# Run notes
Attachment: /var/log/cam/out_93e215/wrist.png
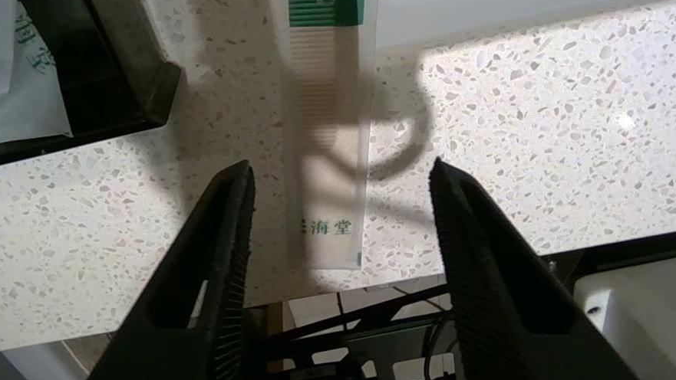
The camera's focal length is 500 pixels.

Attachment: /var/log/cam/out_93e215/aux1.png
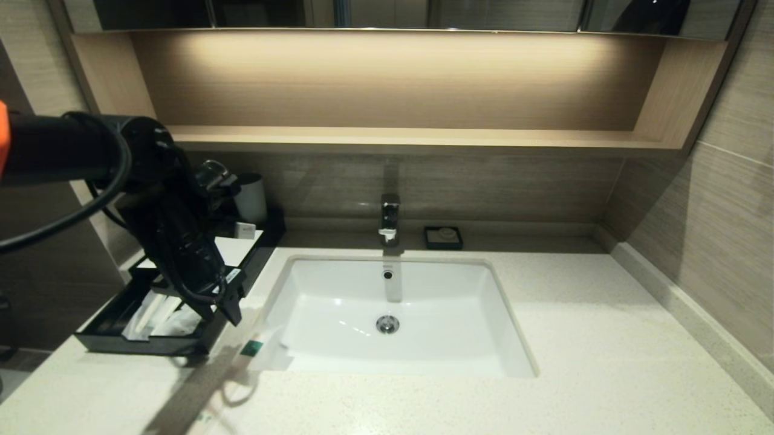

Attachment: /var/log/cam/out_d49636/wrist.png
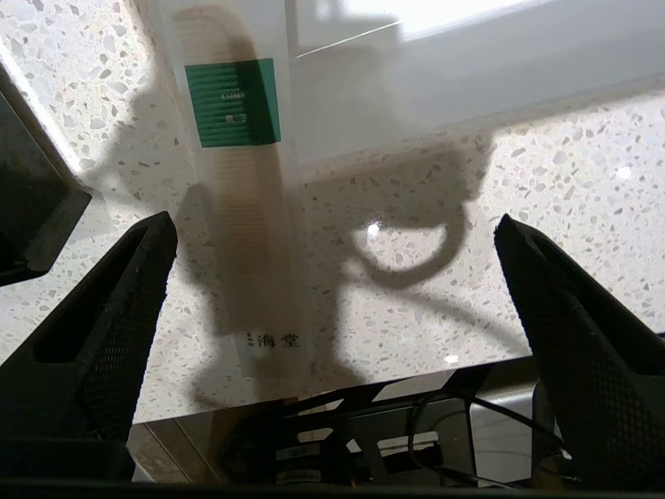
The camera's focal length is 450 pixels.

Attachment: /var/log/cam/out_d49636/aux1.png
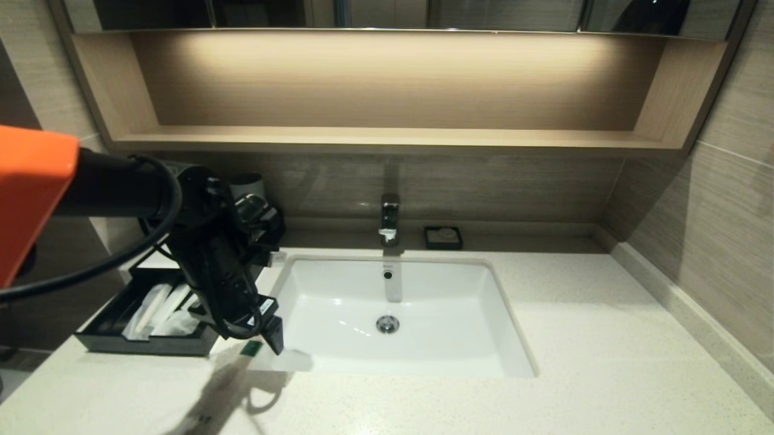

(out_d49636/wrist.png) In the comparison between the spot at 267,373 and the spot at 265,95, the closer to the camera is the spot at 265,95.
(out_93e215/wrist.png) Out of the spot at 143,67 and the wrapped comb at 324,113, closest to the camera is the spot at 143,67.
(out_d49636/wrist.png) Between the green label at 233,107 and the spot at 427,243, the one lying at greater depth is the spot at 427,243.
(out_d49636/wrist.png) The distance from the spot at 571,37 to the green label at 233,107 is 11 cm.
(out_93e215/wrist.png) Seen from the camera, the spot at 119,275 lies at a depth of 26 cm.
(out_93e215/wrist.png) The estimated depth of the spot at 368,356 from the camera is 43 cm.
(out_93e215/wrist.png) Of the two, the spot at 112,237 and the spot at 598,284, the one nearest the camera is the spot at 112,237.
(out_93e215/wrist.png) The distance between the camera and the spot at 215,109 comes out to 21 cm.
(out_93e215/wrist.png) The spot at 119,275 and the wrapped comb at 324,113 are 14 cm apart.
